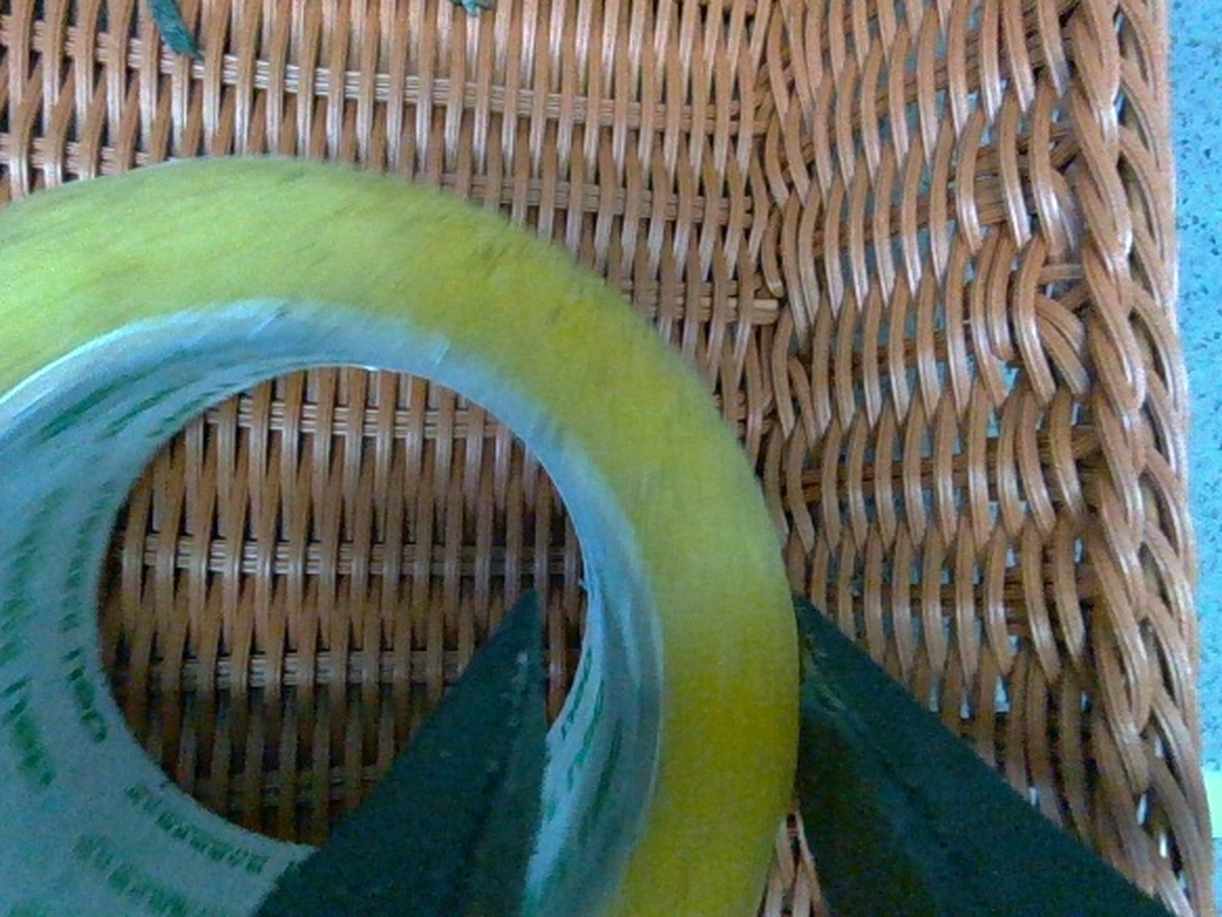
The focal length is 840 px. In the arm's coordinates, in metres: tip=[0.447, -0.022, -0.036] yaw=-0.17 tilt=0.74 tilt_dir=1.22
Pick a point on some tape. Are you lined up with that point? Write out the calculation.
Tape: pixel (114, 304)
Going straight down, the gripper lands at: (637, 611)
Offset right in the picture ~ -0.055 m
Offset up in the picture ~ 0.027 m
Picture right, in the arm's axes = (cos(yaw), sin(yaw)) = (cos(-0.17), sin(-0.17)) = (0.986, -0.169)
Picture up, in the arm's axes = (-sin(yaw), cos(yaw)) = (0.169, 0.986)
Move = offset right * picture right + offset up * picture up = -0.055 * (0.986, -0.169) + 0.027 * (0.169, 0.986) = (-0.050, 0.036) m
New position = tip + move = (0.447, -0.022) + (-0.050, 0.036) = (0.397, 0.014) m
Distance to move = sqrt((-0.050)**2 + 0.036**2) = 0.062 m
Lined up (within 0.02 m)? 0.062 >= 0.02, so no
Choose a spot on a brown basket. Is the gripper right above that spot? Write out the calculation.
Brown basket: pixel (861, 147)
Going straight down, the gripper lands at: (637, 611)
Offset right in the picture ~ 0.043 m
Offset up in the picture ~ 0.076 m
Picture right, in the arm's axes = (cos(yaw), sin(yaw)) = (cos(-0.17), sin(-0.17)) = (0.986, -0.169)
Picture up, in the arm's axes = (-sin(yaw), cos(yaw)) = (0.169, 0.986)
Move = offset right * picture right + offset up * picture up = 0.043 * (0.986, -0.169) + 0.076 * (0.169, 0.986) = (0.055, 0.068) m
New position = tip + move = (0.447, -0.022) + (0.055, 0.068) = (0.502, 0.046) m
Distance to move = sqrt(0.055**2 + 0.068**2) = 0.087 m
Lined up (within 0.02 m)? 0.087 >= 0.02, so no
